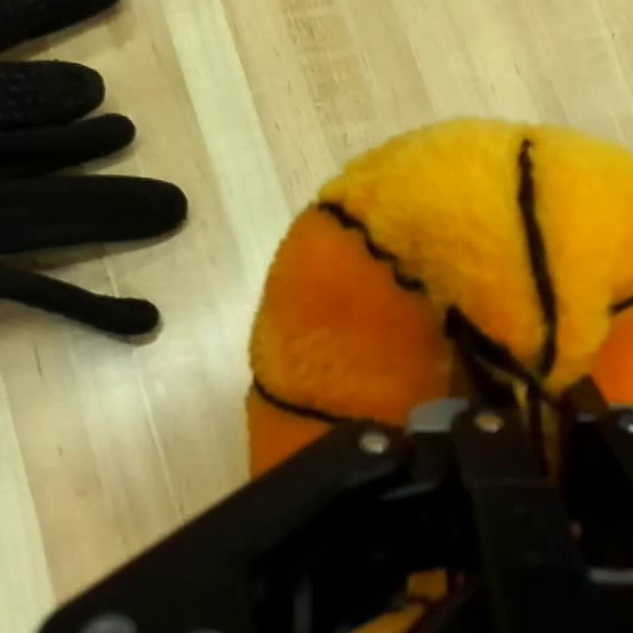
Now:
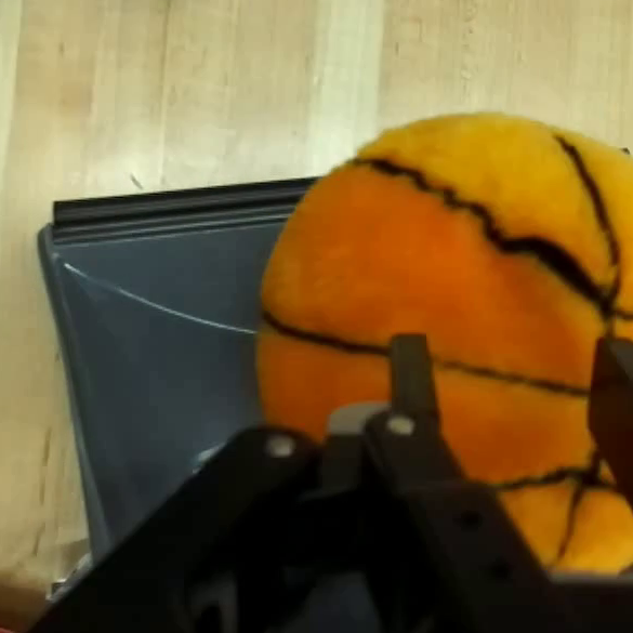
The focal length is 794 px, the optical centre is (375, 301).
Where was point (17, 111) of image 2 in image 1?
[43, 520]
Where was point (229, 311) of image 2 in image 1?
hidden
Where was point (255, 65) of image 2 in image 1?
[225, 389]
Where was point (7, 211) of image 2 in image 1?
hidden
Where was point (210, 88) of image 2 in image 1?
[195, 426]
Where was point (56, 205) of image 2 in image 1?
hidden
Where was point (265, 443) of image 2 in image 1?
on the gripper
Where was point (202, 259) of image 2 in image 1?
hidden
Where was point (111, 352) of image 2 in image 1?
out of view
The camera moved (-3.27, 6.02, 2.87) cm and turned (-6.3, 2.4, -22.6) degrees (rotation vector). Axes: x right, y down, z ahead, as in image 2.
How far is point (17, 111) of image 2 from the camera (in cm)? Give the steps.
Match in image 1: (43, 520)
Lens distortion: small
With the camera's turn undone = (43, 520) rotated by (6.3, -2.4, 22.6) degrees = (-33, 284)
Parallax in y = 284 − 111 = 173 px
Pixels from centre = 284 − 301 = -17 px
Depth = (focal length × move down − pixels from centre × move ahead) ÷ parallax = (794 × 6.02 − (-17) × 2.87) ÷ 173 = (4779.88 − (-48.79)) ÷ 173 = 4828.67 ÷ 173 = 27.9 cm
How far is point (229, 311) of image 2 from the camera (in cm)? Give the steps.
Match in image 1: hidden, so can't triangulate
Depth by eye ≈ 28.8 cm
